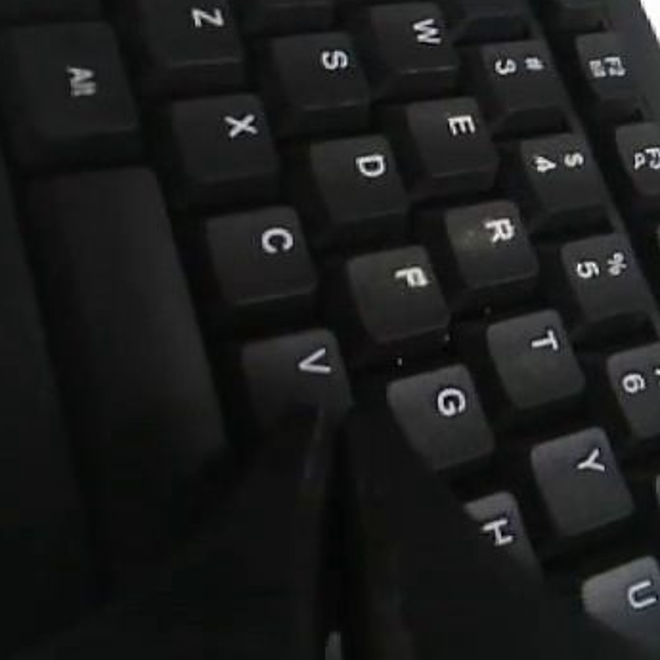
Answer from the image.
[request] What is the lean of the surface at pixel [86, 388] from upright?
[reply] 64 deg.
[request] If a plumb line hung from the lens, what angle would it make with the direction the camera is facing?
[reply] 30 deg.
